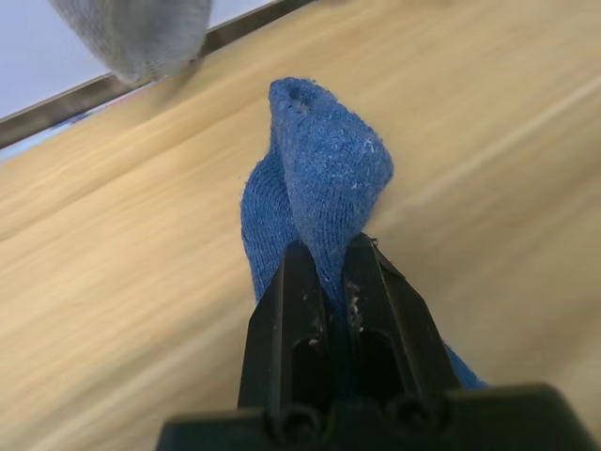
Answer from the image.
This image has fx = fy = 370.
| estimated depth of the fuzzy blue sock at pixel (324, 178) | 0.083 m |
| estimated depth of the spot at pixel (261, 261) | 0.103 m |
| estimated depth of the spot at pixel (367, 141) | 0.086 m |
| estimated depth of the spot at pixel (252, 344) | 0.068 m |
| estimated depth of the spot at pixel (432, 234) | 0.142 m |
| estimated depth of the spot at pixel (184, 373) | 0.117 m |
